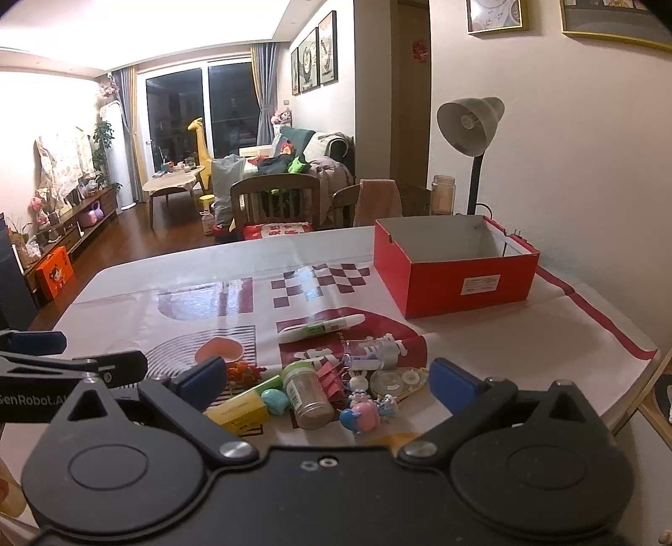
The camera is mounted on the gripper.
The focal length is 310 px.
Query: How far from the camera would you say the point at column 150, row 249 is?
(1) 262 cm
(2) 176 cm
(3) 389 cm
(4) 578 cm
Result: 1
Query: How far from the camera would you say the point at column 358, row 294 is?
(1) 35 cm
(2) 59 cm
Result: 2
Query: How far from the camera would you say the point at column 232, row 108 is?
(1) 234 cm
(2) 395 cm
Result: 2
